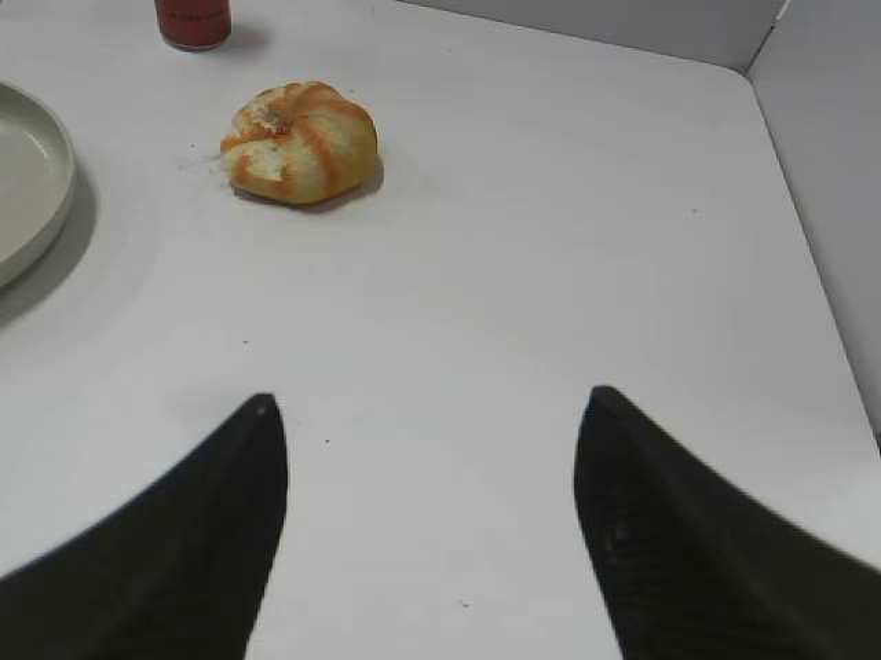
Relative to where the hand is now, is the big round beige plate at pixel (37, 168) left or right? Left.
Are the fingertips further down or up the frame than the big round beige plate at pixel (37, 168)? Down.
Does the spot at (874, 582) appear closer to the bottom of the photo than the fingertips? Yes.
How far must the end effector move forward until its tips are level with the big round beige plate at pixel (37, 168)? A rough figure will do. 34 cm.
